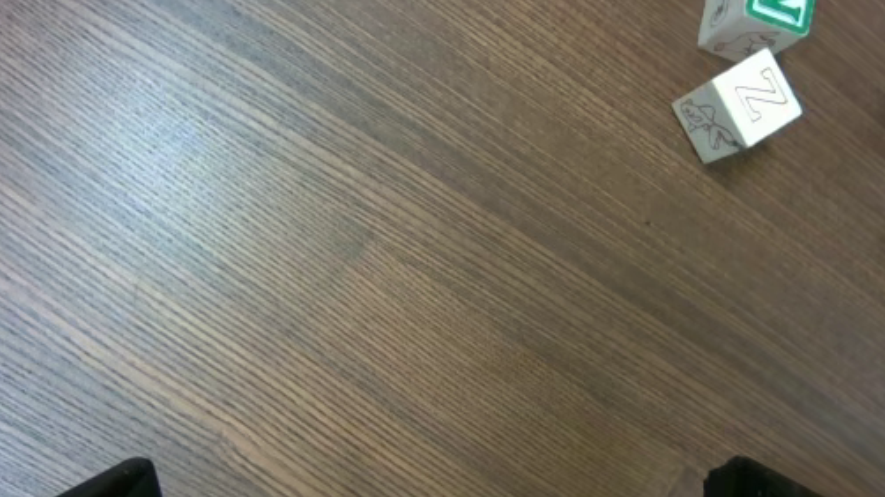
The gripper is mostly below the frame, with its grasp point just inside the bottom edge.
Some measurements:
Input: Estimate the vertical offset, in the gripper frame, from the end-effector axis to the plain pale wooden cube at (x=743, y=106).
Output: 3.7 centimetres up
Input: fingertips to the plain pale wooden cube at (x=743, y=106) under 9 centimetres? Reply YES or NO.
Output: NO
